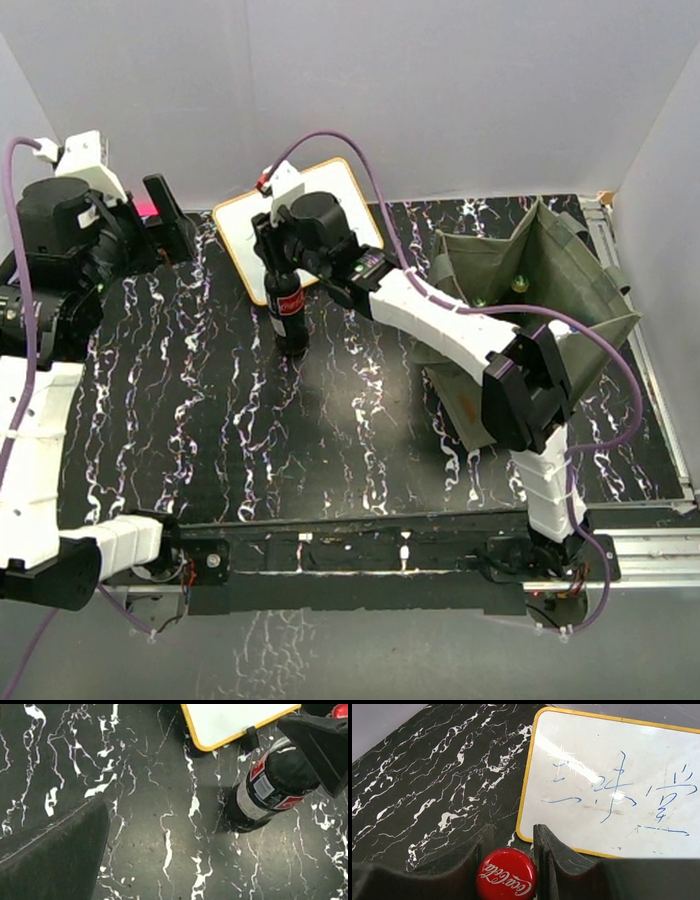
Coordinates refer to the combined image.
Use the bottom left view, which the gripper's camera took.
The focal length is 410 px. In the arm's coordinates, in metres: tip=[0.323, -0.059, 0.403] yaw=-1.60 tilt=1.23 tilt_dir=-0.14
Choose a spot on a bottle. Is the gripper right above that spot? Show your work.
Bottle: at (271, 793)
Spot straight below the gripper: (142, 871)
Error right in the image ≈ 0.105 m
Error up in the image ≈ 0.066 m
Image right, in the arm's axes = (cos(yaw), sin(yaw)) = (cos(-1.60), sin(-1.60)) = (-0.029, -1.000)
Image up, in the arm's axes = (-sin(yaw), cos(yaw)) = (1.000, -0.029)
Move = error right × image right + error up × image up = 0.105 × (-0.029, -1.000) + 0.066 × (1.000, -0.029) = (0.063, -0.107) m
New position = tip + move = (0.323, -0.059) + (0.063, -0.107) = (0.386, -0.166) m
Length of the move = √(0.063² + (-0.107)²) = 0.124 m
Lined up (within 0.02 m)? 0.124 ≥ 0.02, so no
